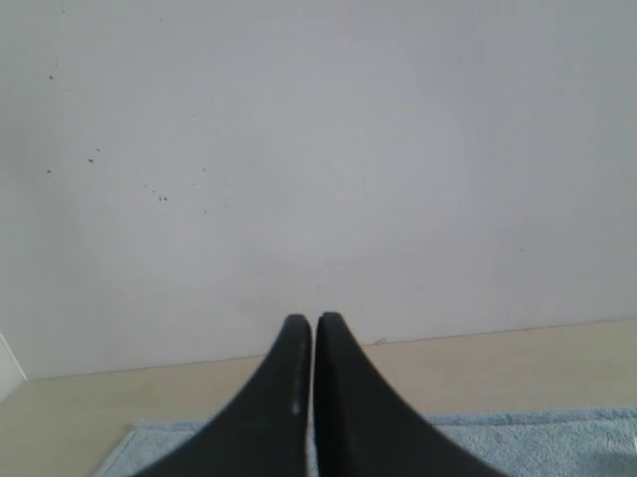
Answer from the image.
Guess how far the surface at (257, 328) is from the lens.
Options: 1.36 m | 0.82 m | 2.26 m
0.82 m
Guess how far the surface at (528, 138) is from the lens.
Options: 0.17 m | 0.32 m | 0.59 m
0.59 m
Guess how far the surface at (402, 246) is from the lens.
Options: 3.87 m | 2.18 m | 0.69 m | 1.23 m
0.69 m
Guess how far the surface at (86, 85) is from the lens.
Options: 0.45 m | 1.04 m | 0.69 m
0.69 m
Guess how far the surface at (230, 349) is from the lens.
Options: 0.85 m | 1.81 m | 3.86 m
0.85 m
